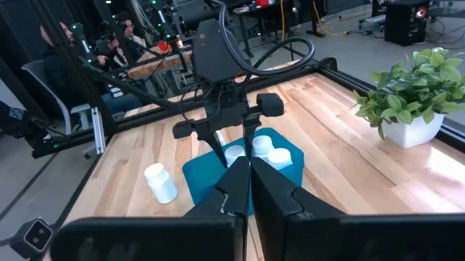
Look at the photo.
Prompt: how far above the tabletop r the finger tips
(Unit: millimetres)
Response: 241 millimetres.

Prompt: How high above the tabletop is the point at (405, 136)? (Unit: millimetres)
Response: 31 millimetres.

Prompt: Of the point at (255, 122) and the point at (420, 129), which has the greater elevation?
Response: The point at (255, 122).

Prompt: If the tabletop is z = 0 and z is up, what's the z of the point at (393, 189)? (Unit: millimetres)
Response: 0 millimetres.

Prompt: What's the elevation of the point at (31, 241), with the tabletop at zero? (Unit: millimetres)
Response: 39 millimetres.

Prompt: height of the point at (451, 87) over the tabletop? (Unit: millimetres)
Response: 118 millimetres.

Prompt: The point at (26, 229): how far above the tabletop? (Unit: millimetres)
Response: 56 millimetres.

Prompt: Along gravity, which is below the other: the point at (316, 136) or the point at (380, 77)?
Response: The point at (316, 136).

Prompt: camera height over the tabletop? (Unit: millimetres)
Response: 314 millimetres.

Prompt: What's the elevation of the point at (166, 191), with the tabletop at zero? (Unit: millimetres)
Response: 28 millimetres.

